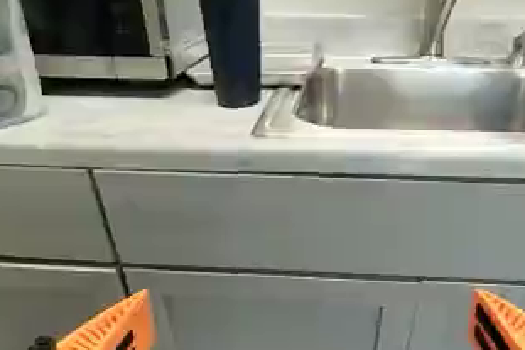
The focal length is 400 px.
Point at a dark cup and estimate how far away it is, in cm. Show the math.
Position in the image: (230, 4)
Endpoints: (208, 46), (260, 44)
Size in the image = √((260 - 208)² + (46 - 44)²) = 52 px
Actual size ≈ 7.7 cm
Depth = focal length × actual size / size in the image = 400 × 7.7 / 52 = 59.2 cm
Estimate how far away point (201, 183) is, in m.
0.516
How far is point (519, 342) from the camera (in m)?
0.139
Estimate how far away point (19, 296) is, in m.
0.618
